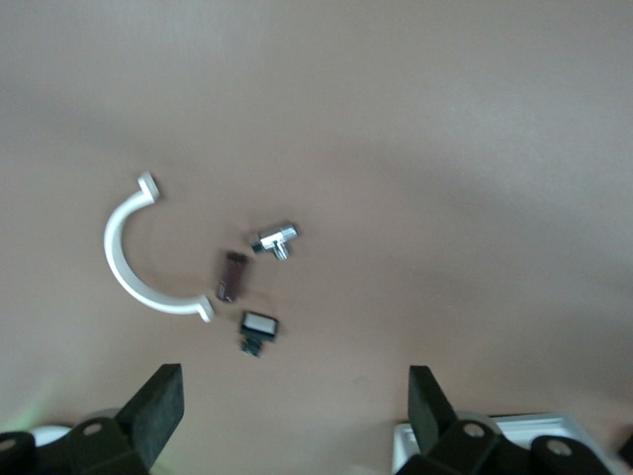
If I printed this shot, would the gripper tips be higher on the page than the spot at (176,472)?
Yes.
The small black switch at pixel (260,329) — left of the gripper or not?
yes
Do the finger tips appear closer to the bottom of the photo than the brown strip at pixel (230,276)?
Yes.
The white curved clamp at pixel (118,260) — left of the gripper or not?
yes
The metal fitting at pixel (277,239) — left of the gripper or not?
yes
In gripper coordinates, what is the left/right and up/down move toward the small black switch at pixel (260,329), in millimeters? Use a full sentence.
To center the small black switch at pixel (260,329) on the tool axis, the gripper moves 69 mm left and 85 mm down.
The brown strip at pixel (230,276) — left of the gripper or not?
yes
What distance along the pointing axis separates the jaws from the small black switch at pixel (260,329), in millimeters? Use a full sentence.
The remaining forward travel before the fingers are even with the small black switch at pixel (260,329) is 343 mm.
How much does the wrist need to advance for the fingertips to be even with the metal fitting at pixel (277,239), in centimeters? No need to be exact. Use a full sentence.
For the fingertips to be even with the metal fitting at pixel (277,239), the arm must advance 32 cm.
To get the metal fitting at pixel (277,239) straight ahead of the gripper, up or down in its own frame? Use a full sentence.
To aim directly at the metal fitting at pixel (277,239), the end effector must shift, in its own frame, up.
